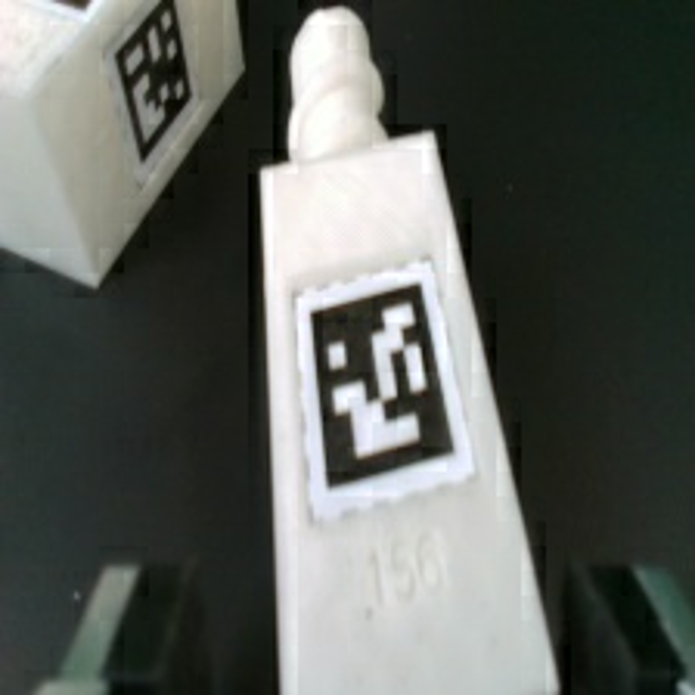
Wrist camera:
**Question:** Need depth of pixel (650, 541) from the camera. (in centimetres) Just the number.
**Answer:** 10.5

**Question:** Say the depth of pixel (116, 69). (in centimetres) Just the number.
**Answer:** 12.1

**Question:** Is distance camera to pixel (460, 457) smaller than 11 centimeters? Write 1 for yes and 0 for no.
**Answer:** 1

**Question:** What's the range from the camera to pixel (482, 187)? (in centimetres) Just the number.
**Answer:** 14.3

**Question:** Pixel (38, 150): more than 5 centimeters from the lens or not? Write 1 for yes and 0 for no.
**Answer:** 1

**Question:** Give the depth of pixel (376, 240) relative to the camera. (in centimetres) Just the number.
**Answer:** 8.9

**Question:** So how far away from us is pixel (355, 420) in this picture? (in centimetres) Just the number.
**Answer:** 7.6

